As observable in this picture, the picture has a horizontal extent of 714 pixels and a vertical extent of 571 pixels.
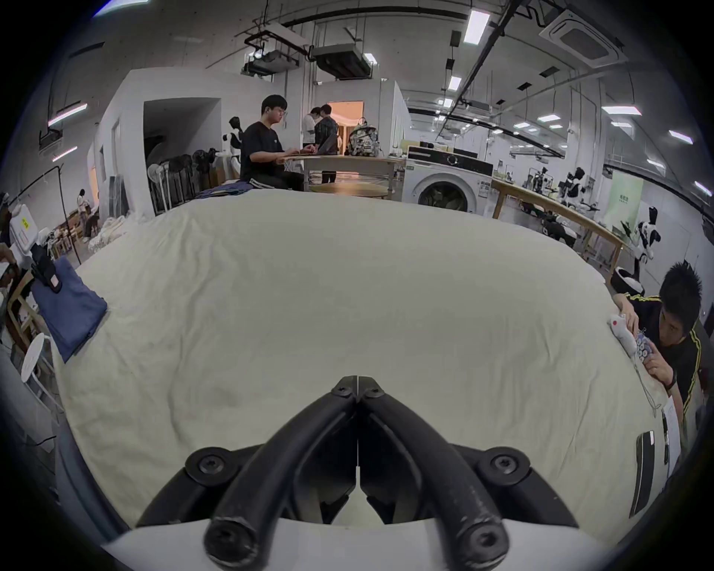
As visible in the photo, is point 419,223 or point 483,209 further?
point 483,209

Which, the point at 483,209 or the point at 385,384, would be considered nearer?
the point at 385,384

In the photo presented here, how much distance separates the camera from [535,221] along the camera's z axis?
406.7 centimetres

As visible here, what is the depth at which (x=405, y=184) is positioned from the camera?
51.05 inches

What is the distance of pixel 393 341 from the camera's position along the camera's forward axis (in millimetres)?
259

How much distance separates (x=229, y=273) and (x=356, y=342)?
0.277m

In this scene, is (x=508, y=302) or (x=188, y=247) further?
(x=188, y=247)

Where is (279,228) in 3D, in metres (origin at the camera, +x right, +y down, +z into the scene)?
(-0.209, -0.154, 0.533)

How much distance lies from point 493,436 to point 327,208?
736 millimetres

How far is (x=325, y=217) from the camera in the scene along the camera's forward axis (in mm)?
620

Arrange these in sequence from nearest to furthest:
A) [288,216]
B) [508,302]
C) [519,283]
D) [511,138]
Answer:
[508,302], [519,283], [288,216], [511,138]

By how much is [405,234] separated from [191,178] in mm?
5204

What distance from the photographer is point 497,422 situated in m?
0.164

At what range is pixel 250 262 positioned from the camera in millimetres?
388

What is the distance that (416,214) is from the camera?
717mm

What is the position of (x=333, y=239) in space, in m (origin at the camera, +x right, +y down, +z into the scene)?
(-0.057, -0.110, 0.492)

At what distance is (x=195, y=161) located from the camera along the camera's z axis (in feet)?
10.478

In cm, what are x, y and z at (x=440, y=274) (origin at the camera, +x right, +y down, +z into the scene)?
(16.4, -2.2, 39.2)

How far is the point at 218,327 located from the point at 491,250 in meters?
0.647

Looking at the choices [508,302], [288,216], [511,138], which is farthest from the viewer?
[511,138]

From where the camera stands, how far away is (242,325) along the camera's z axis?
0.262 metres

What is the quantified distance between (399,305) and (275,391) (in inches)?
8.23

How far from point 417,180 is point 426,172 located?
8.2 cm
